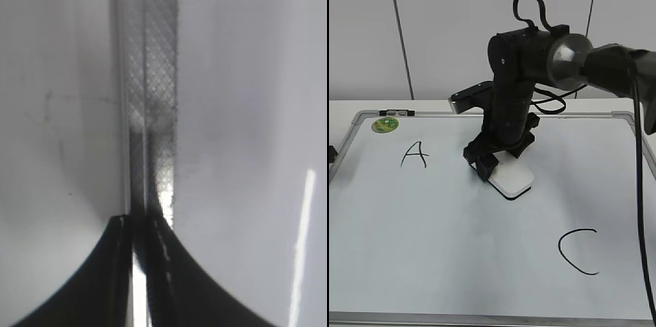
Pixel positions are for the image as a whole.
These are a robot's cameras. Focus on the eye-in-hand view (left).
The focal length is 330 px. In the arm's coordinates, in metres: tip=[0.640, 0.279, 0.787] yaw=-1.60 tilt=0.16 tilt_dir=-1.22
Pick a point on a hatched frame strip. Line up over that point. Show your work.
Hatched frame strip: pixel (150, 89)
Spot straight below the gripper: (130, 234)
Offset right in the image ≈ 0.005 m
Offset up in the image ≈ 0.054 m
Image right, in the arm's axes = (cos(yaw), sin(yaw)) = (cos(-1.60), sin(-1.60)) = (-0.029, -1.000)
Image up, in the arm's axes = (-sin(yaw), cos(yaw)) = (1.000, -0.029)
Move = offset right · image right + offset up · image up = 0.005 · (-0.029, -1.000) + 0.054 · (1.000, -0.029) = (0.054, -0.007) m
Goal = tip + move = (0.640, 0.279) + (0.054, -0.007) = (0.694, 0.272) m
Distance to move = √(0.054² + (-0.007)²) = 0.054 m
Lined up before moving (within 0.02 m)? 0.054 ≥ 0.02, so no
